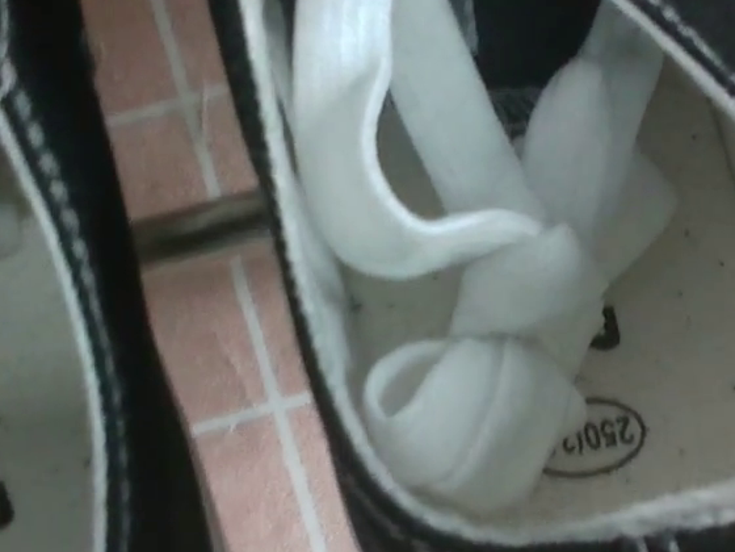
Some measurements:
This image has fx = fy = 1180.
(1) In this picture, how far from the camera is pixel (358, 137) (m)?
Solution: 0.117m.
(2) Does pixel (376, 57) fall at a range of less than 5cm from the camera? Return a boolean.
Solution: False
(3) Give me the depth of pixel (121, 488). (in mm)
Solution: 110mm.
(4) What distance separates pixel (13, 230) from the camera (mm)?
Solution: 139mm.
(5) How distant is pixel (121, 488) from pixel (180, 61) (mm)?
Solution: 199mm.
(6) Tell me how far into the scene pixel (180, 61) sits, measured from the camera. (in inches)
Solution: 11.6in.
